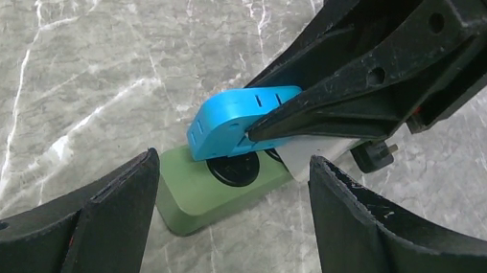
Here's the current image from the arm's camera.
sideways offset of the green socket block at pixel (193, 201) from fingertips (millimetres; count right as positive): -26
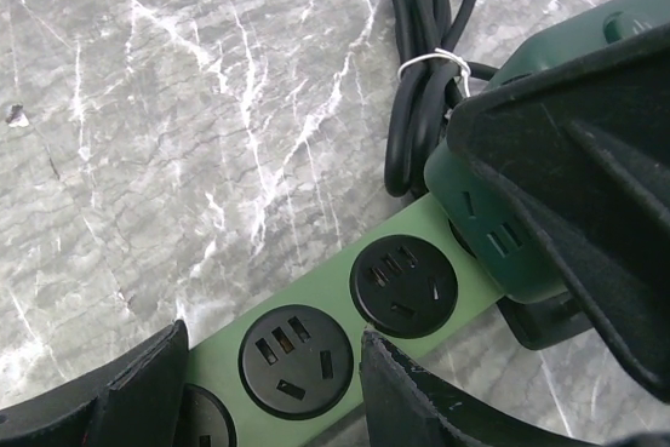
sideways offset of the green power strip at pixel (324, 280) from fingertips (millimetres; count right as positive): 16
